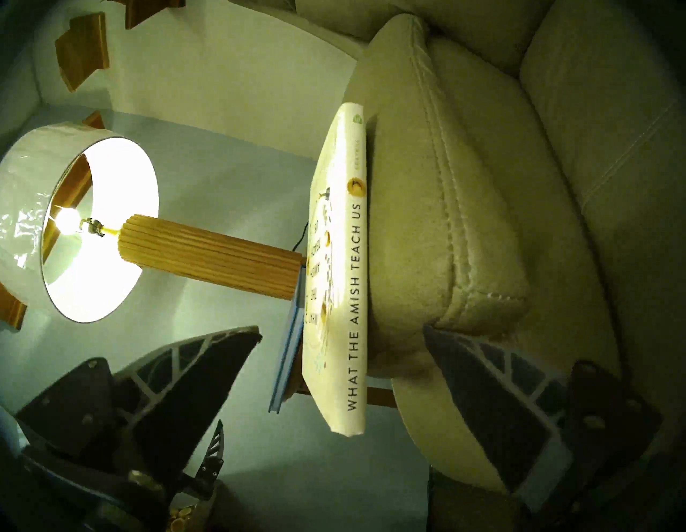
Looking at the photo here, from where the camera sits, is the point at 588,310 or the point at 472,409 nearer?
the point at 472,409

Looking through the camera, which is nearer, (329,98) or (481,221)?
(481,221)

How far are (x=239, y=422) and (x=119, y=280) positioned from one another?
566 millimetres

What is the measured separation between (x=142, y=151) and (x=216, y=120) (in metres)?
0.721

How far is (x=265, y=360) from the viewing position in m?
0.856

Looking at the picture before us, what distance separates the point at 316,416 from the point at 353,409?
0.828m

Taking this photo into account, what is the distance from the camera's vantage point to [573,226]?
160mm

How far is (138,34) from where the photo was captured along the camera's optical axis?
79.2 cm

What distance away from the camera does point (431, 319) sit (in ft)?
0.364

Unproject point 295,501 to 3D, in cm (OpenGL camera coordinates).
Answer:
(-13.2, -73.3, -67.9)

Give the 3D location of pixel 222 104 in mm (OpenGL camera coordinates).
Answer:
(-536, 717, -1108)

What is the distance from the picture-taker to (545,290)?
4.81 inches

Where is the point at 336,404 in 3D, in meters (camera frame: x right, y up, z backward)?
(-0.001, -0.070, -0.122)

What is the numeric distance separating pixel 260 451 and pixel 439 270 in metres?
0.896

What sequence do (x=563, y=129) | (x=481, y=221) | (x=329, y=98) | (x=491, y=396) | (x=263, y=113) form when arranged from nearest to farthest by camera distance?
(x=491, y=396)
(x=481, y=221)
(x=563, y=129)
(x=329, y=98)
(x=263, y=113)

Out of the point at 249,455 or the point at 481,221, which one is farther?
the point at 249,455

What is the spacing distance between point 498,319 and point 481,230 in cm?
3.9

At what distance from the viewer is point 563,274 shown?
132mm

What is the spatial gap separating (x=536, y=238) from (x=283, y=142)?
133.1 centimetres

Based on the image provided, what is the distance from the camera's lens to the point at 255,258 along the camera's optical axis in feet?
1.919

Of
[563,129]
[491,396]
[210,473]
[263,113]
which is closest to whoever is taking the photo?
[491,396]

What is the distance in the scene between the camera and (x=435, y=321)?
11.0cm

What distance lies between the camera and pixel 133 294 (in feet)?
2.682
